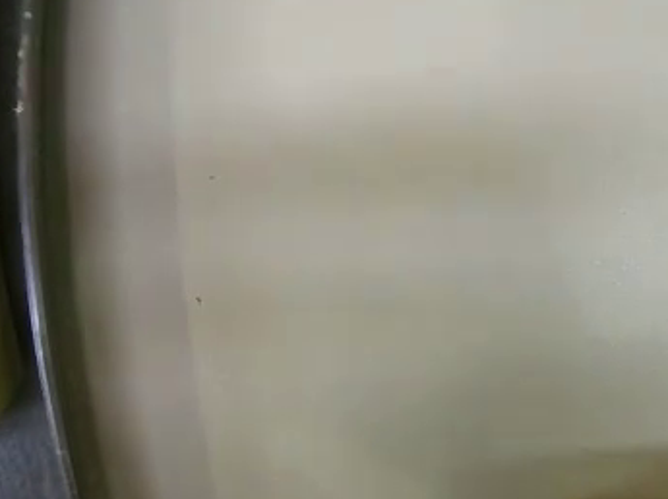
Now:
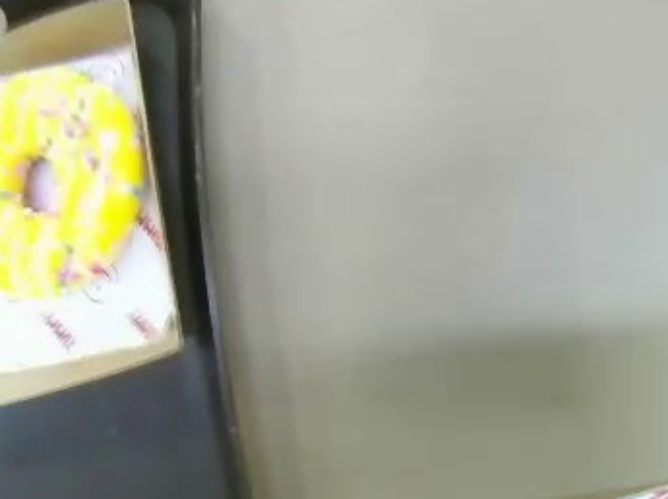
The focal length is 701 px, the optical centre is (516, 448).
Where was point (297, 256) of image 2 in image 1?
[222, 256]
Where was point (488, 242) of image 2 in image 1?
[605, 244]
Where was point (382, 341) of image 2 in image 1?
[384, 429]
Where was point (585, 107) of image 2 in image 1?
out of view
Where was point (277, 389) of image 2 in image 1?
out of view
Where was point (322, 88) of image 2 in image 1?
out of view
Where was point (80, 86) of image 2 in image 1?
out of view
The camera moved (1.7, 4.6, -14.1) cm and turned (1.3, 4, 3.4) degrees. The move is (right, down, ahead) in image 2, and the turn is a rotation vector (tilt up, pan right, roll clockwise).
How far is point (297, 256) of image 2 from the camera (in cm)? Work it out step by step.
Match in image 1: (222, 256)
Lens distortion: too large to triangulate
Depth ≈ 27.1 cm
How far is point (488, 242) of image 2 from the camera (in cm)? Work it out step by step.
Match in image 1: (605, 244)
Lens distortion: too large to triangulate
Depth ≈ 28.1 cm
